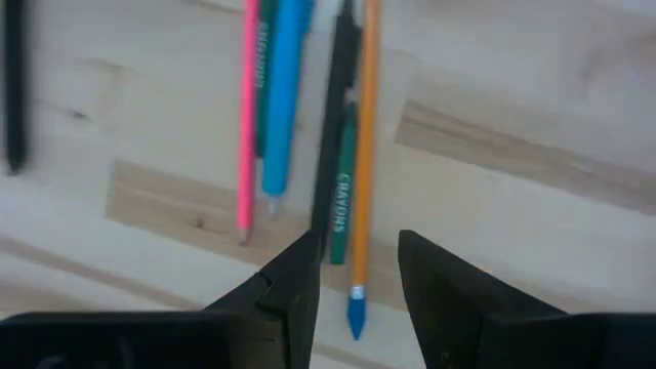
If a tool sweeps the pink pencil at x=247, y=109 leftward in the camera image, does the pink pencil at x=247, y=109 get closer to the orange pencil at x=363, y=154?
no

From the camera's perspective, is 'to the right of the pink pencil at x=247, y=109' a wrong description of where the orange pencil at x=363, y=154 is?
no

